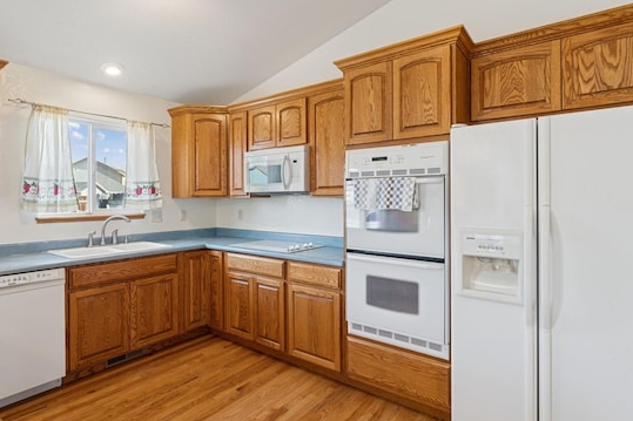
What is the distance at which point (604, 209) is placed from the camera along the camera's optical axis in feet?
4.95

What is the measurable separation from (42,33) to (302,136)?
1988mm

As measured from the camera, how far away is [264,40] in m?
3.04

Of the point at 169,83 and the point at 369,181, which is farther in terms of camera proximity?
the point at 169,83

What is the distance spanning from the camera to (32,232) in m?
2.78

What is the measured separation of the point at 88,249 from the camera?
118 inches

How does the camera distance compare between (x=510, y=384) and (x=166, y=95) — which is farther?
(x=166, y=95)

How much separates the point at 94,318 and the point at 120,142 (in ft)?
5.65

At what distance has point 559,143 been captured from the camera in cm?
160

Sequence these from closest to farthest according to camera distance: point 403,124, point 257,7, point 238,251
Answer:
point 403,124 < point 257,7 < point 238,251

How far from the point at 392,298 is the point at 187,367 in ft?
5.69

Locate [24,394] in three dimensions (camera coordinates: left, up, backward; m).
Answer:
(1.91, -1.20, -2.25)

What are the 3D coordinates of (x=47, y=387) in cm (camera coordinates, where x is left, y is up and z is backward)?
(184, -121, -237)

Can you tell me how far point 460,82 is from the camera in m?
2.13

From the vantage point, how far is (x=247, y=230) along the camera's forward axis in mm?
3895

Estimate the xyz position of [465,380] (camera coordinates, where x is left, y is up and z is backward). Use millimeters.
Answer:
(-767, -879, -1855)

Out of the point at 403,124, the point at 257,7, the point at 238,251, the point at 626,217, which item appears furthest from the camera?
the point at 238,251

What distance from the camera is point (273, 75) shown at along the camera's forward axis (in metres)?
3.63

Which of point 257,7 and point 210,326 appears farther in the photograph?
point 210,326

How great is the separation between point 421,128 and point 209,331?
274cm

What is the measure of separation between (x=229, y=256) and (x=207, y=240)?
0.65 m

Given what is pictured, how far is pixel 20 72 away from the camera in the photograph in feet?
8.78

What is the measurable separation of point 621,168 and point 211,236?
3.68 m
